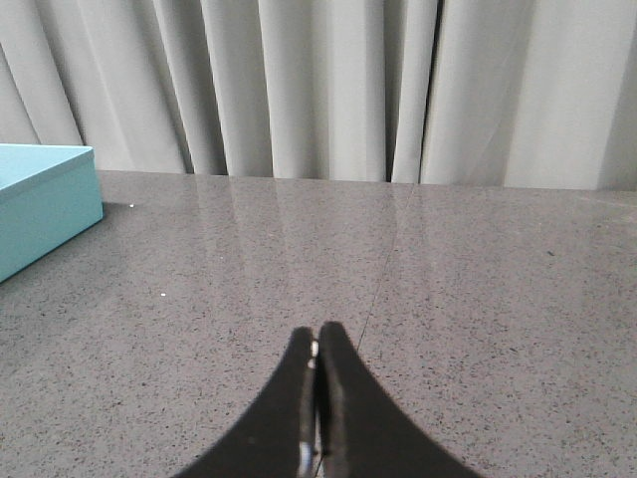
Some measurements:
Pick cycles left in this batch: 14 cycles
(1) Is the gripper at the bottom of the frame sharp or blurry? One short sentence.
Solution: The gripper at the bottom looks blurry.
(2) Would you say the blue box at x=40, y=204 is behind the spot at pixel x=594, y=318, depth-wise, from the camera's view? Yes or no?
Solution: yes
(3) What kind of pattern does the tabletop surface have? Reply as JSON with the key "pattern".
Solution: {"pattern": "speckled"}
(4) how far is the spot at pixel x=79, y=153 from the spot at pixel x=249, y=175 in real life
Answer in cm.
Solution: about 27.9 cm
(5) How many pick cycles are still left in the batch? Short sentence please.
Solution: There are 14 cycles left in the batch.
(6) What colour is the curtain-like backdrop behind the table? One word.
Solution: White
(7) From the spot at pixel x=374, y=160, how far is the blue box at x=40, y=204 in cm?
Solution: about 45.8 cm
